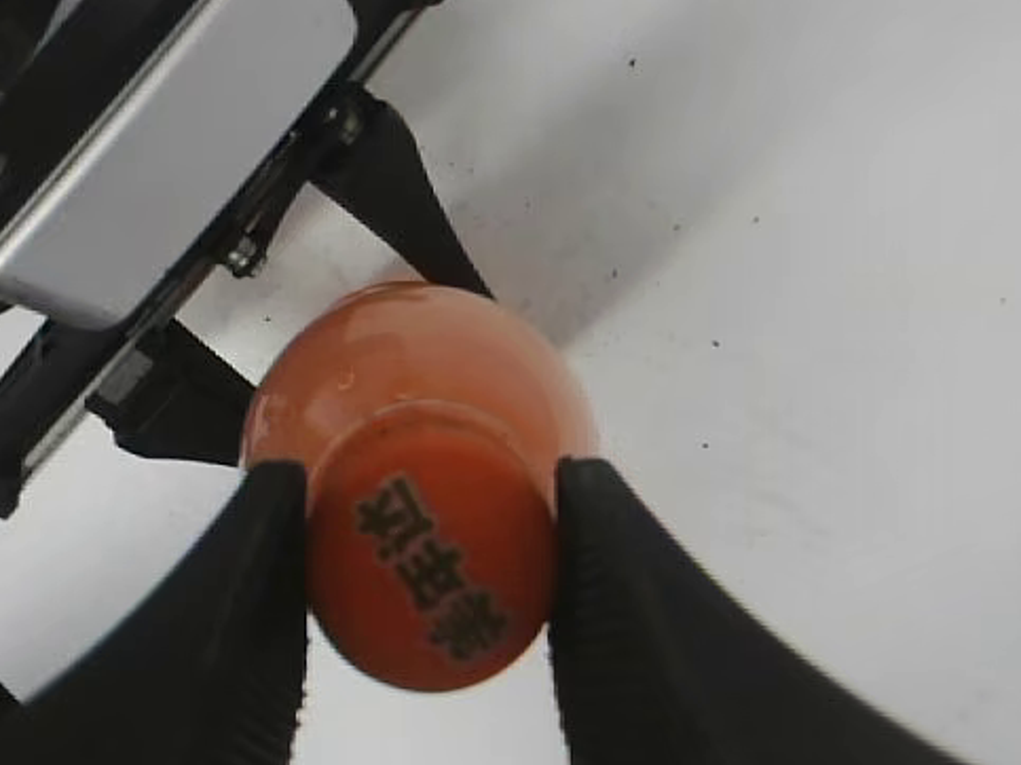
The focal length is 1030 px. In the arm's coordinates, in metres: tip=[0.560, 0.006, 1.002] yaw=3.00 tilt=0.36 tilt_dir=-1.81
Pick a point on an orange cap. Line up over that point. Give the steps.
Orange cap: pixel (436, 575)
Going straight down, the gripper lands at: (434, 544)
Error right in the picture: about -0.001 m
Error up in the picture: about -0.001 m
Picture right, in the arm's axes = (cos(yaw), sin(yaw)) = (cos(3.00), sin(3.00)) = (-0.990, 0.141)
Picture up, in the arm's axes = (-sin(yaw), cos(yaw)) = (-0.141, -0.990)
Move = error right * picture right + error up * picture up = -0.001 * (-0.990, 0.141) + (-0.001) * (-0.141, -0.990) = (0.001, 0.001) m
Goal = tip + move = (0.560, 0.006) + (0.001, 0.001) = (0.561, 0.007) m
Distance to move = sqrt(0.001^2 + 0.001^2) = 0.001 m
Already lined up (within 0.02 m)? 0.001 < 0.02, so yes
